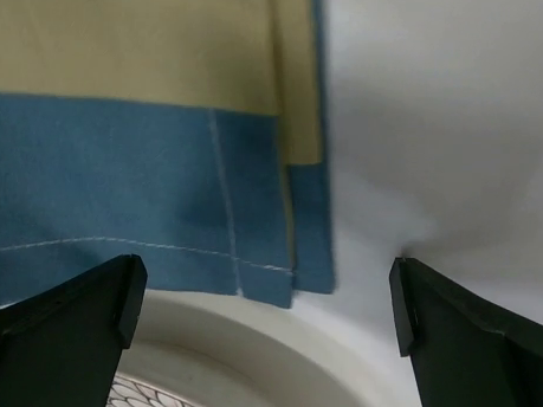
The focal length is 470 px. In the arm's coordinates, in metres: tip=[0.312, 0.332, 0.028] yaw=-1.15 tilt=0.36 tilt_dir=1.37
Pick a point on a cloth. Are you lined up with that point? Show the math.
Cloth: pixel (109, 89)
Spot straight below the gripper: (272, 251)
Gap right in the image ≈ -0.047 m
Gap up in the image ≈ 0.052 m
Image right, in the arm's axes = (cos(yaw), sin(yaw)) = (cos(-1.15), sin(-1.15)) = (0.408, -0.913)
Image up, in the arm's axes = (-sin(yaw), cos(yaw)) = (0.913, 0.408)
Move = gap right · image right + gap up · image up = -0.047 · (0.408, -0.913) + 0.052 · (0.913, 0.408) = (0.028, 0.064) m
Goal = tip + move = (0.312, 0.332) + (0.028, 0.064) = (0.340, 0.396) m
Length of the move = √(0.028² + 0.064²) = 0.070 m
Lined up (within 0.02 m)? 0.070 ≥ 0.02, so no
